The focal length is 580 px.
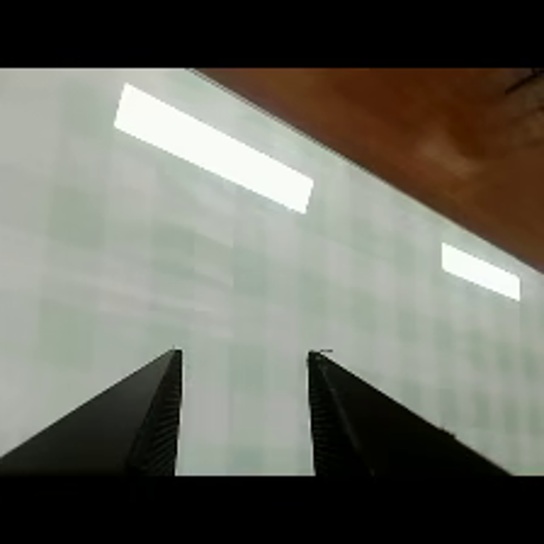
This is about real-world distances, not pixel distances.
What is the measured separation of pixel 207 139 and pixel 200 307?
0.467ft

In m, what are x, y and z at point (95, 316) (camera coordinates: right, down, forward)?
(-0.102, 0.023, 0.380)

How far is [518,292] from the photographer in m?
0.854

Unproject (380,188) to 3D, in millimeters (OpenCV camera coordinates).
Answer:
(141, -104, 651)

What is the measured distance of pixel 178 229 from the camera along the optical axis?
44.1cm

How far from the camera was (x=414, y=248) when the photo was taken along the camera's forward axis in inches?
26.57

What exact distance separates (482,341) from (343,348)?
0.285 meters

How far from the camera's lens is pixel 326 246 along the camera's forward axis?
22.10 inches

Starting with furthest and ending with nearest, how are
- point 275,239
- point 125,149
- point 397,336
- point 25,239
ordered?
point 397,336
point 275,239
point 125,149
point 25,239

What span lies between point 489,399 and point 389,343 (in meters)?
0.211

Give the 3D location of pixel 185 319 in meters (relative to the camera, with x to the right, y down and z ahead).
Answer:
(-0.050, 0.028, 0.429)

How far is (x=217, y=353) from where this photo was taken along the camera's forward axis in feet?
1.452

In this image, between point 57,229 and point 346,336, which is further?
point 346,336

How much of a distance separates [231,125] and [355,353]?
241 mm

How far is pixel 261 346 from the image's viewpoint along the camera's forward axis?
475 mm

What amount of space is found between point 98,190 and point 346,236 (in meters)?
0.274

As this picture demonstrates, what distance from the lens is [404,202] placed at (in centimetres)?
68.2

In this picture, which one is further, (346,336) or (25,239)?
(346,336)

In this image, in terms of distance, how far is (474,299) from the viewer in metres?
0.754

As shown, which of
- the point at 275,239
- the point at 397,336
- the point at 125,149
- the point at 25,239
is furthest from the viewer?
the point at 397,336

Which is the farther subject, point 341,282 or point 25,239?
point 341,282

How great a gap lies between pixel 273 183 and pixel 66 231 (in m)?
0.211

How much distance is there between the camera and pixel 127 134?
0.427 m
